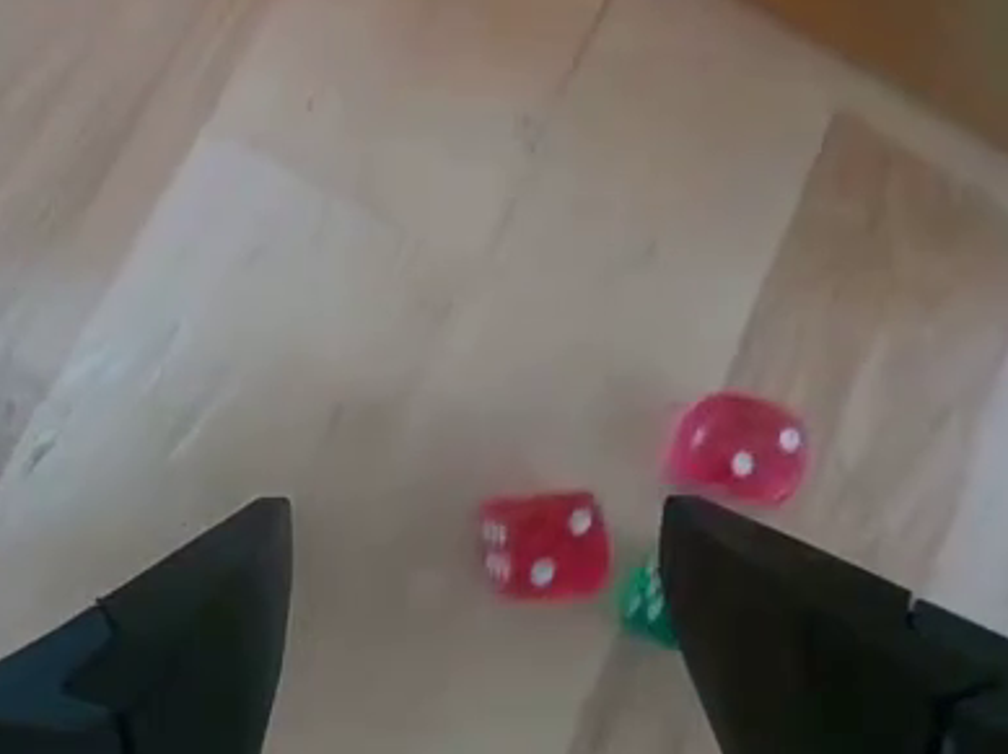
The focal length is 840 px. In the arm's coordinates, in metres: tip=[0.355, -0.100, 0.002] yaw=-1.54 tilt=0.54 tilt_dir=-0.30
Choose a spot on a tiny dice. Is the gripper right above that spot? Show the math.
Tiny dice: pixel (545, 548)
Where the gripper would land: (479, 524)
Offset right in the picture ≈ 0.008 m
Offset up in the picture ≈ -0.003 m
Picture right, in the arm's axes = (cos(yaw), sin(yaw)) = (cos(-1.54), sin(-1.54)) = (0.031, -1.000)
Picture up, in the arm's axes = (-sin(yaw), cos(yaw)) = (1.000, 0.031)
Move = offset right · picture right + offset up · picture up = 0.008 · (0.031, -1.000) + (-0.003) · (1.000, 0.031) = (-0.003, -0.008) m
Goal = tip + move = (0.355, -0.100) + (-0.003, -0.008) = (0.352, -0.108) m
Distance to move = √((-0.003)² + (-0.008)²) = 0.009 m
Lined up (within 0.02 m)? 0.009 < 0.02, so yes
